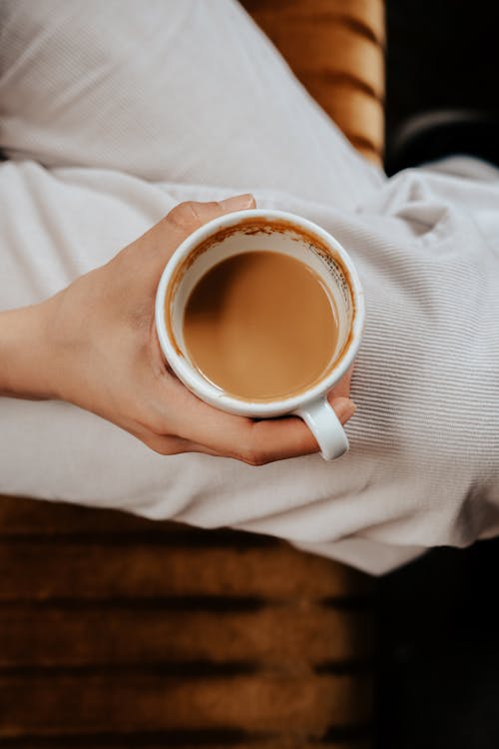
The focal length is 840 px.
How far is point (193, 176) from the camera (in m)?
0.48
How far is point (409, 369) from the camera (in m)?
0.40
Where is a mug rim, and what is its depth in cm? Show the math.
Pixel: (209, 387)
Edge pixels: (254, 208), (258, 415)
Size in the image = √((258 - 254)² + (415 - 208)²) = 207 px
Real size ≈ 8.3 cm
Distance from the camera = focal length × real size / size in the image = 840 × 8.3 / 207 = 33.7 cm
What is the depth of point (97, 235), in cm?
43.0
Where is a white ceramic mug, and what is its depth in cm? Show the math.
Pixel: (289, 245)
Edge pixels: (212, 221), (347, 448)
Size in the image = √((347 - 212)² + (448 - 221)²) = 264 px
Real size ≈ 11.0 cm
Distance from the camera = focal length × real size / size in the image = 840 × 11.0 / 264 = 35.0 cm
